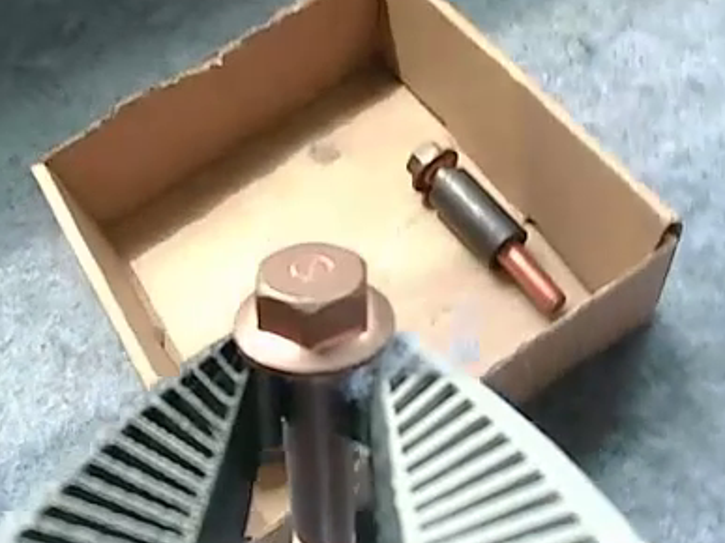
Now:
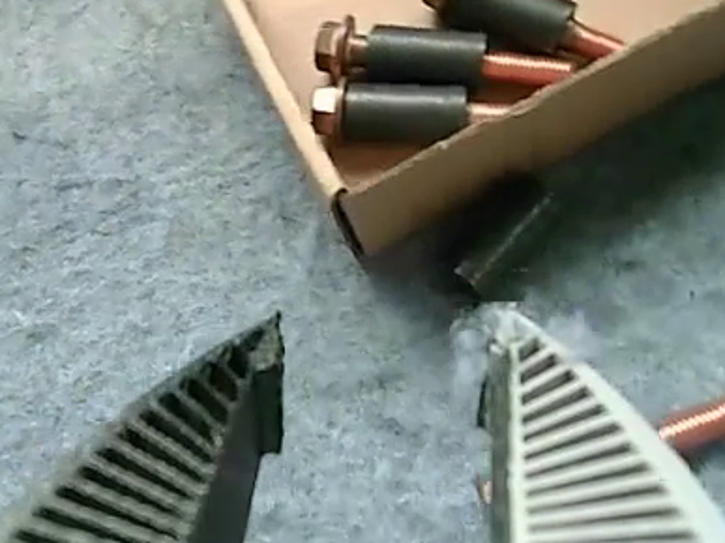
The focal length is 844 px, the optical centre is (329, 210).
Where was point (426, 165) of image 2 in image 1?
hidden
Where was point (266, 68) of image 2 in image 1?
hidden
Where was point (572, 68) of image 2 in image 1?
hidden
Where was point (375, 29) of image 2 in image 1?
hidden
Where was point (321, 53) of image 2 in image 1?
hidden
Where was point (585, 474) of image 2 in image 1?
on the gripper
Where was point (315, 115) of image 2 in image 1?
hidden
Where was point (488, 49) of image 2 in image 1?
hidden
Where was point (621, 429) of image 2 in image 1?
on the gripper
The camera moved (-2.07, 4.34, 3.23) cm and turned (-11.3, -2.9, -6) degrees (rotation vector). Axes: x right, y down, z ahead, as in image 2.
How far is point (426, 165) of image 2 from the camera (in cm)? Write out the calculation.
Same point in image 1: hidden, so can't triangulate
Estimated depth: about 20.1 cm
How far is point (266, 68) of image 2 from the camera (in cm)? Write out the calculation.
Same point in image 1: hidden, so can't triangulate
Estimated depth: about 21.0 cm
